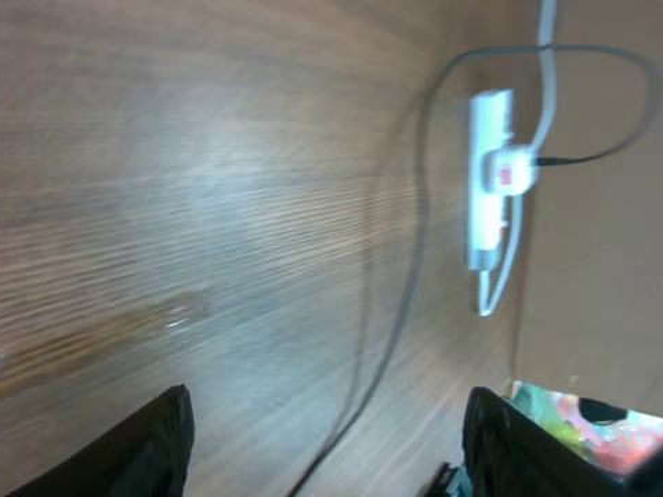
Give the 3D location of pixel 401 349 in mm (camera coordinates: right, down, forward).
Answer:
(64, 92, 407)

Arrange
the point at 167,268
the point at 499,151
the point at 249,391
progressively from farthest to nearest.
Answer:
the point at 499,151 → the point at 249,391 → the point at 167,268

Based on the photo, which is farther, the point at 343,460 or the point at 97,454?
the point at 343,460

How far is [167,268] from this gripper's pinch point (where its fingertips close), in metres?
0.119

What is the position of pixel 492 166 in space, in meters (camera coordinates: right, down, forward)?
(0.170, -0.087, 0.469)

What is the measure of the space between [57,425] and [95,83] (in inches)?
4.80

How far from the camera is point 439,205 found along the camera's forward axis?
0.430 metres

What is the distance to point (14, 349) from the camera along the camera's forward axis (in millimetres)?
145

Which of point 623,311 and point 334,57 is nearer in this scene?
point 334,57

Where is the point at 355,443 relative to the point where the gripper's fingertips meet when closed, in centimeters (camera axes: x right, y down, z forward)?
(1.9, 12.4, 26.4)

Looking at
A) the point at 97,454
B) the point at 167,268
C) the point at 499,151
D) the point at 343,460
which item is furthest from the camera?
the point at 499,151

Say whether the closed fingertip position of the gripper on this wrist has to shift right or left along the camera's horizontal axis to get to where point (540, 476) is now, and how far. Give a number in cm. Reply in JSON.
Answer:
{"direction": "right", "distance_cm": 2.9}

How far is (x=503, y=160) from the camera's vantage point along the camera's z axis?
461 mm

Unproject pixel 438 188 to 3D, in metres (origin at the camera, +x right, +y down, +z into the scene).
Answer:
(0.101, -0.057, 0.420)

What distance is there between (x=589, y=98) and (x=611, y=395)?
0.534 metres

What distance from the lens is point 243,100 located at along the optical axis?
0.209 m

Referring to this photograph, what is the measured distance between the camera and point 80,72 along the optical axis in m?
0.149

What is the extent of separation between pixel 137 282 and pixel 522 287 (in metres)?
0.796

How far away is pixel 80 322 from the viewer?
161 mm

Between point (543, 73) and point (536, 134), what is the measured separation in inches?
3.84

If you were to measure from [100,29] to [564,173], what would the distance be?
80.5 centimetres

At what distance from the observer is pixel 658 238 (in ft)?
2.366

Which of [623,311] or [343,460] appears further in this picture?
[623,311]

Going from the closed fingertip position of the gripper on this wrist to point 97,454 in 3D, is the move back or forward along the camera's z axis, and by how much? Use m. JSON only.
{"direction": "back", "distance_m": 0.032}

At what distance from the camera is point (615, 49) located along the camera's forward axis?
2.306ft

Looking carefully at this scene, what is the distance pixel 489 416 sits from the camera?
8.1cm

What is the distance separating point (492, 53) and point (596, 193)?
0.406 meters
